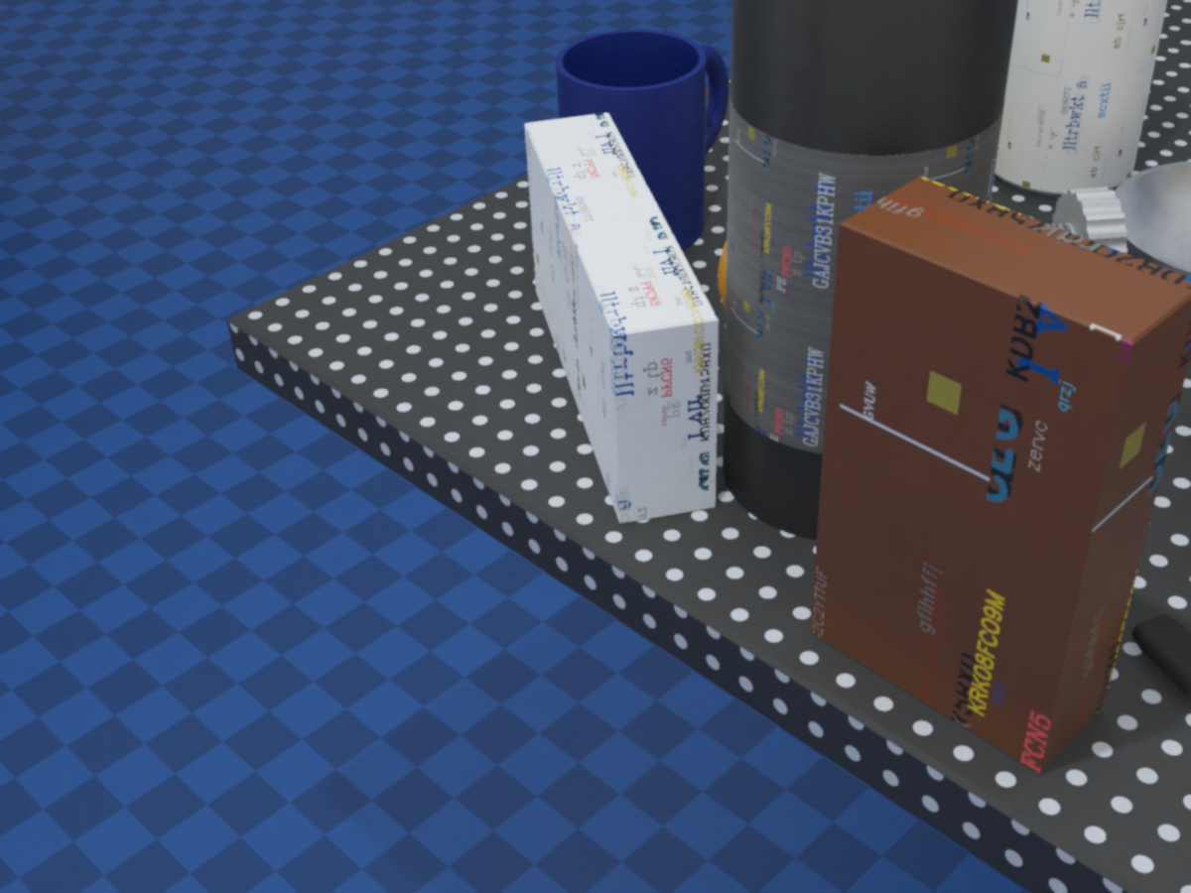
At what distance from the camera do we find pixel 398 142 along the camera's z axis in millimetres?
2303

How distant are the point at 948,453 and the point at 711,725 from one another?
95.4 cm

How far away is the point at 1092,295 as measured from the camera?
384 millimetres

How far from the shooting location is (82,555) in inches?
61.63

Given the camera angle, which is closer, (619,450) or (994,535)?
(994,535)

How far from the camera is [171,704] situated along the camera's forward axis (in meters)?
1.393

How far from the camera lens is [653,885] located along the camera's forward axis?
121.7cm

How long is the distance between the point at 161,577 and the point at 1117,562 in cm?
125.5

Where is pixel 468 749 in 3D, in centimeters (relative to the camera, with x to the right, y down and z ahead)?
(-11.2, 26.8, 133.8)

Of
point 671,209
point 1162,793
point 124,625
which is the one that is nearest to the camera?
point 1162,793

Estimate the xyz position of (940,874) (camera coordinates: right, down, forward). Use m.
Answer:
(0.277, 0.345, 1.216)

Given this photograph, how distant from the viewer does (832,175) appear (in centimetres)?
46.3

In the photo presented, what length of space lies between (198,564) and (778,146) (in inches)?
47.01

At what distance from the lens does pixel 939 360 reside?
16.33 inches

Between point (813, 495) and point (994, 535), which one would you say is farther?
point (813, 495)

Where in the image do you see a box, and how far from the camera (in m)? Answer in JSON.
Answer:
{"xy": [992, 457], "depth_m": 0.417}

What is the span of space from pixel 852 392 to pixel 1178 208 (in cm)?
34.7

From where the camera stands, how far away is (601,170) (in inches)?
23.89
